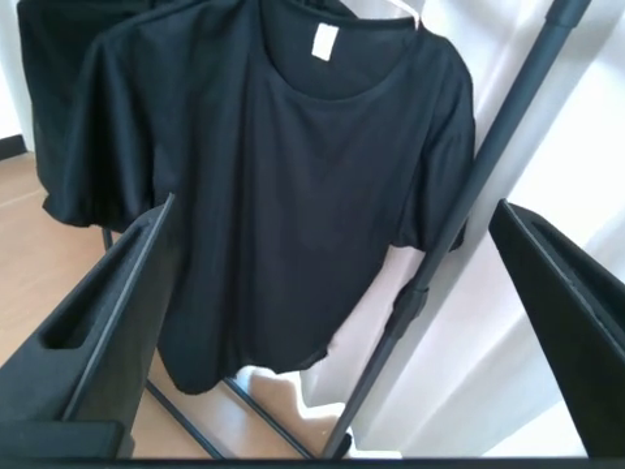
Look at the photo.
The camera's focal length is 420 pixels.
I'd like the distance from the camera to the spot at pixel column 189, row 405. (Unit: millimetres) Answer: roughly 1082 millimetres
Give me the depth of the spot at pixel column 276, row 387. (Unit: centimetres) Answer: roughly 115.1 centimetres
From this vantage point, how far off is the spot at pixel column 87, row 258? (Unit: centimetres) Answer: roughly 133.4 centimetres
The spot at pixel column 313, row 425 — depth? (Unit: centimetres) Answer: roughly 109.6 centimetres
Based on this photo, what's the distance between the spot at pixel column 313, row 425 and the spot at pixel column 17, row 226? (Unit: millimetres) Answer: roughly 1134 millimetres
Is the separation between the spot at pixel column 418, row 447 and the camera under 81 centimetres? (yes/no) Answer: no
